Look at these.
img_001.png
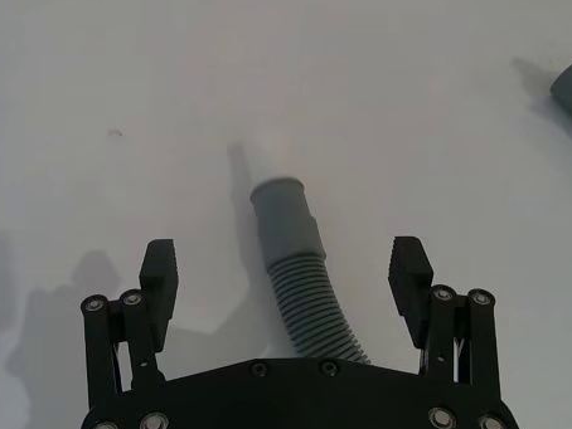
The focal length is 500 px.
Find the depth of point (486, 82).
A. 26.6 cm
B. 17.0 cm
A
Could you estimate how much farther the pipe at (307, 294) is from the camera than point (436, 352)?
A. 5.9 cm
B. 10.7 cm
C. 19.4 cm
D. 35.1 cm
A
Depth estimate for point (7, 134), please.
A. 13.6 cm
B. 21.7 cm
B
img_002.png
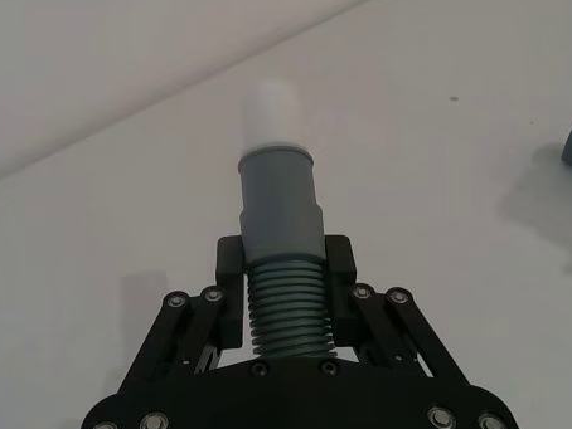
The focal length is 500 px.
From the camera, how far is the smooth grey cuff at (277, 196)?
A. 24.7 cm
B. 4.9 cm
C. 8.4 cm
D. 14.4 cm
D
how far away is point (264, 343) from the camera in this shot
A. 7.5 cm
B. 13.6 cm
B
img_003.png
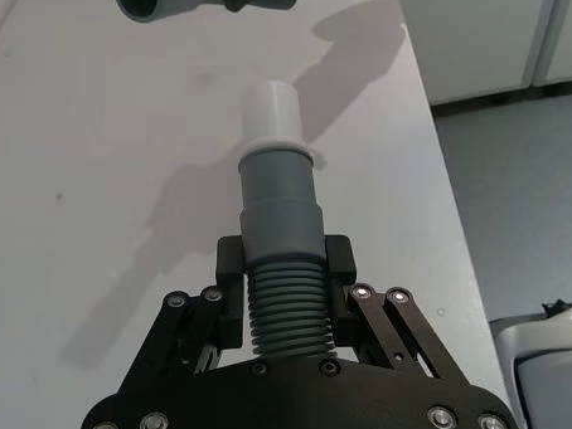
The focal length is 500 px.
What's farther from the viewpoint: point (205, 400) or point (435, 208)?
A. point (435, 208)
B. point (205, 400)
A
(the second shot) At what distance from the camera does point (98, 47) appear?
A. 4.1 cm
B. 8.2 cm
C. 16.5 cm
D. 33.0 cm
D
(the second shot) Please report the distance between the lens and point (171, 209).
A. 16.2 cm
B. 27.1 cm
B
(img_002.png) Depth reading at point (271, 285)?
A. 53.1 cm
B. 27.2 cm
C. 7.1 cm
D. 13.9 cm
D
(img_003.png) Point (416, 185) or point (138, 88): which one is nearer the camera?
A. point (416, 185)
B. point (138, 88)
A
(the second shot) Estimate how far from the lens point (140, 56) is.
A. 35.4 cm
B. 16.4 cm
A
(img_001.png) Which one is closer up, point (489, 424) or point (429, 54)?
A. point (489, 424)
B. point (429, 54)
A
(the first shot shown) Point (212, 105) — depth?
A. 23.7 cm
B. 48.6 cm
A
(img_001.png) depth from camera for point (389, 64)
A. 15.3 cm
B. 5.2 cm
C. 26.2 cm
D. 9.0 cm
C
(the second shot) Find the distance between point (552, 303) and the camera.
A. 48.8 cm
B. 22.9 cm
B
